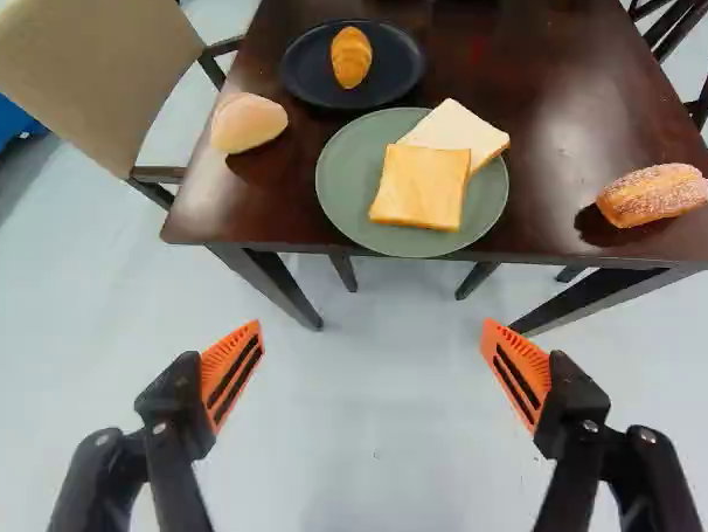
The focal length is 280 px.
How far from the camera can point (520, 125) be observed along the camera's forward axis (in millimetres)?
420

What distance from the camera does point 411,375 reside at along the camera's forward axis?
0.958 meters

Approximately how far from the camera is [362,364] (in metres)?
0.989

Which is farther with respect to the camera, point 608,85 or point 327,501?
point 327,501

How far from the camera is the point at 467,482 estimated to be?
2.683 feet

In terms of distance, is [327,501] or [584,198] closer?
[584,198]

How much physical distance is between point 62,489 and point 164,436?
0.101 feet

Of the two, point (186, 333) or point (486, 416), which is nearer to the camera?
point (486, 416)

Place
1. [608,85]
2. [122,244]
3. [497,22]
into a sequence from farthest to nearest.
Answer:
[122,244] > [497,22] > [608,85]

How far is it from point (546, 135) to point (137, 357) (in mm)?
1389

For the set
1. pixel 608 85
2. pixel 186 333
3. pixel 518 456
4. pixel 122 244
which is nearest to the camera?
pixel 608 85

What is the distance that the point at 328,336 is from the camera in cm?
103.9

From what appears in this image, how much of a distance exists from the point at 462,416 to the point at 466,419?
1.6 centimetres

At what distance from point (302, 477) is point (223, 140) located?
37.83 inches

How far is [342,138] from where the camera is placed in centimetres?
41.2

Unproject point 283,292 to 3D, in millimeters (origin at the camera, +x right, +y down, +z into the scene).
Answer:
(-158, 61, 639)

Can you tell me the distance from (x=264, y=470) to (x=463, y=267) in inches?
39.20

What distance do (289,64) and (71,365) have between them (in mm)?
1329

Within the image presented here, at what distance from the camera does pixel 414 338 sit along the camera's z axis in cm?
100.7

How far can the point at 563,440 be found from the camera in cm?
9.7

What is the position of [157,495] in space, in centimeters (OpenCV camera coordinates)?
(-6.1, 7.1, 8.7)

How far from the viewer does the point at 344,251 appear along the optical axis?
373 mm

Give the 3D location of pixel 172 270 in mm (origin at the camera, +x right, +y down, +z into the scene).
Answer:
(-753, 20, 1206)
